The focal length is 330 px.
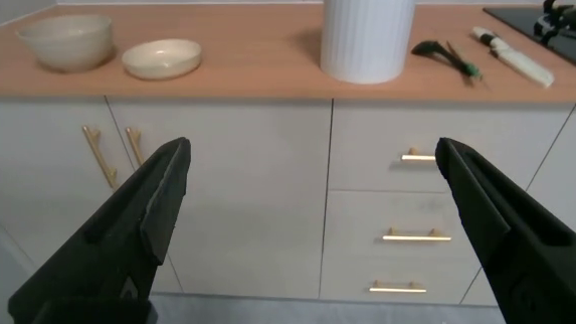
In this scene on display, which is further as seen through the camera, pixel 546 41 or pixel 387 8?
pixel 546 41

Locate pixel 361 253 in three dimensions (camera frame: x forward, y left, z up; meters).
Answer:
(0.772, -0.171, -0.212)

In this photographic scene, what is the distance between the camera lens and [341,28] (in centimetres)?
47.7

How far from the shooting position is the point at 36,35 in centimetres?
57.2

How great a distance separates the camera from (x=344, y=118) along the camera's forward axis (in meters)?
0.54

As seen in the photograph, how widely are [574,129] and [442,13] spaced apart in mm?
442

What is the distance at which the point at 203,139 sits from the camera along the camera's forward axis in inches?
23.34

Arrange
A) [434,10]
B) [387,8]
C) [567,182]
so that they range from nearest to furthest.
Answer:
[387,8]
[567,182]
[434,10]

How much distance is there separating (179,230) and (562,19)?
0.98 m

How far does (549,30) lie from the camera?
2.274 ft

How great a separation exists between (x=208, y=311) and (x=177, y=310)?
0.323 feet

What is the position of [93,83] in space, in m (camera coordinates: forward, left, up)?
(0.543, 0.320, 0.130)

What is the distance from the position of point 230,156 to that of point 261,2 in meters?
0.56

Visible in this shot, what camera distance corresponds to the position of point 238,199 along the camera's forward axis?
27.17 inches

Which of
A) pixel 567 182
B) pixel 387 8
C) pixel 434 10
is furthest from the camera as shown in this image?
pixel 434 10

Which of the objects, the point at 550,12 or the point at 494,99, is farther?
the point at 550,12

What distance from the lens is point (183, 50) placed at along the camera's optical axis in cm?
60.4

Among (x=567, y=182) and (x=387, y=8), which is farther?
(x=567, y=182)

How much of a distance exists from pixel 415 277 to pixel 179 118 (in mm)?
678

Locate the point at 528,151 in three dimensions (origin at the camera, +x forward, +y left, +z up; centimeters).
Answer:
(56.9, -41.9, 1.8)

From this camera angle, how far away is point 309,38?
0.68 metres

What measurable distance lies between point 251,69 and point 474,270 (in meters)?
0.71

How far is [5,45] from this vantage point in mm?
707
